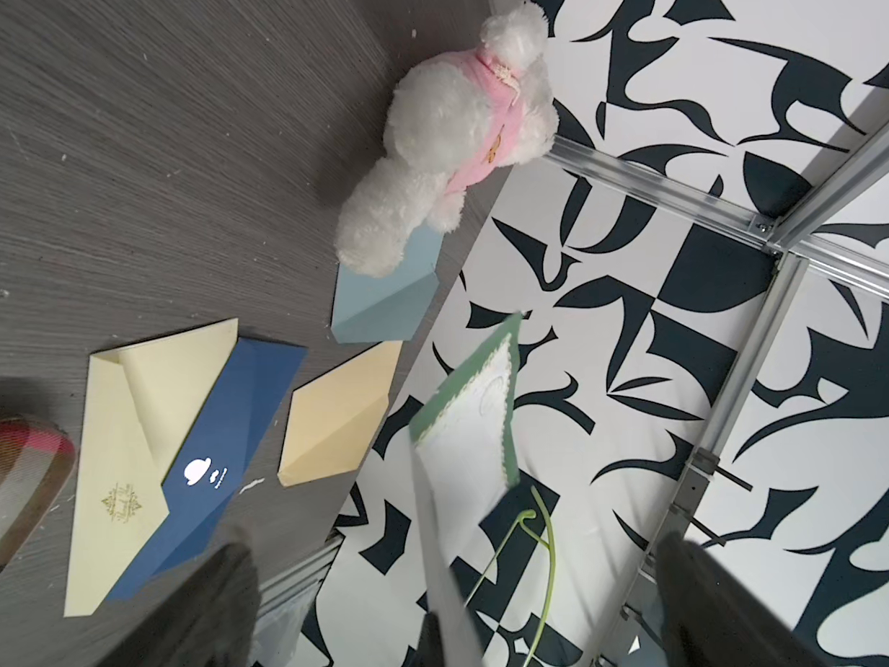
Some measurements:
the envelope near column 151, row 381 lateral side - Left.
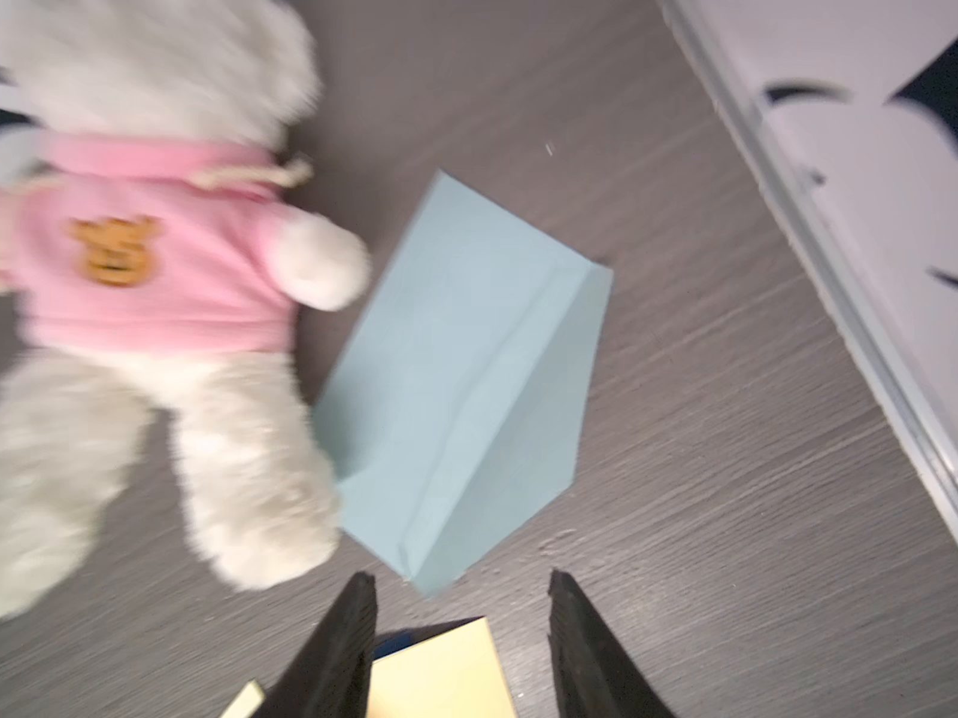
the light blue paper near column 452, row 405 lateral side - Left.
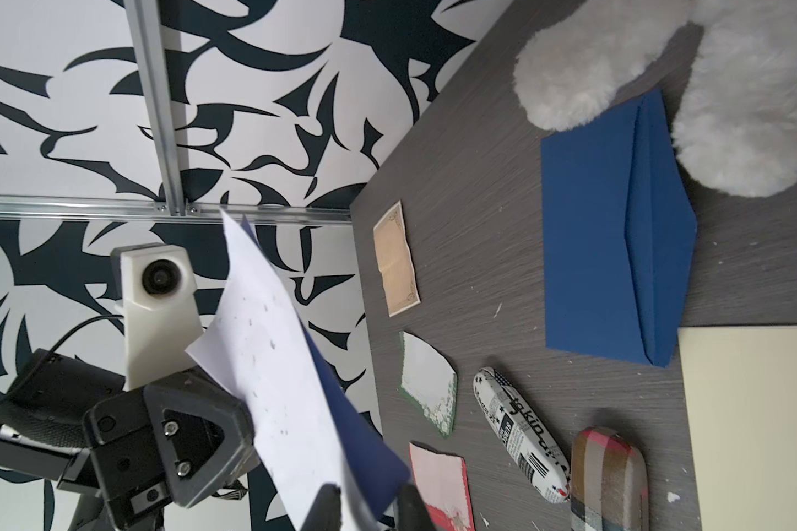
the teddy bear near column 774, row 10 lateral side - Right.
